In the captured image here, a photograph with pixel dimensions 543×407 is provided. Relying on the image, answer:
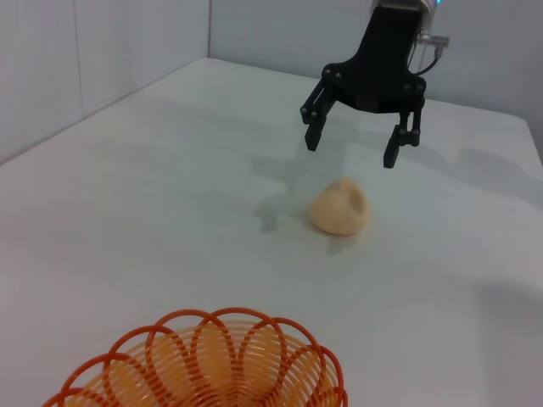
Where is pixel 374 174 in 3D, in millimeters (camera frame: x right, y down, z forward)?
(132, -38, 629)

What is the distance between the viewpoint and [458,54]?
0.860 metres

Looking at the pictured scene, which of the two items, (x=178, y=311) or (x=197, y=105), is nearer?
(x=178, y=311)

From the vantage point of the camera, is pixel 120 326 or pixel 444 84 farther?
pixel 444 84

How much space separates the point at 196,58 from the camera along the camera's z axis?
3.073ft

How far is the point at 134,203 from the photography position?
51.5cm

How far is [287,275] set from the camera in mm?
441

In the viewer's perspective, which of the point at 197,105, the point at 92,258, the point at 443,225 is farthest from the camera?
the point at 197,105

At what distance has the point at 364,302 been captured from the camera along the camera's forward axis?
42.3 centimetres

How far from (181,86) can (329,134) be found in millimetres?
263

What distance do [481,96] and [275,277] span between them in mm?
620

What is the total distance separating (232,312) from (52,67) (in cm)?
38.5

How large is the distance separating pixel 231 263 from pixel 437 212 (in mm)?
249

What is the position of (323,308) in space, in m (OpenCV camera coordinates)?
(0.046, 0.082, 0.411)

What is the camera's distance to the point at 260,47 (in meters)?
0.935

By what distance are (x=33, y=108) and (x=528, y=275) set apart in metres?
0.532

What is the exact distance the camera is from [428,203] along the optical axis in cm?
57.7

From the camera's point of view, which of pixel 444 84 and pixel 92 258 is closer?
pixel 92 258

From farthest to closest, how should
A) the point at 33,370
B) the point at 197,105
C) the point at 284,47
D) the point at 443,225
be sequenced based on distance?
the point at 284,47
the point at 197,105
the point at 443,225
the point at 33,370

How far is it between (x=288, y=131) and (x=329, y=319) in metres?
0.370

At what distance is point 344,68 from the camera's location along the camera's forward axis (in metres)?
0.441

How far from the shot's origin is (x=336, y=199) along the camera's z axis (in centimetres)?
49.1

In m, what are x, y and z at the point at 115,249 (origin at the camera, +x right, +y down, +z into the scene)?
(-0.130, 0.038, 0.448)
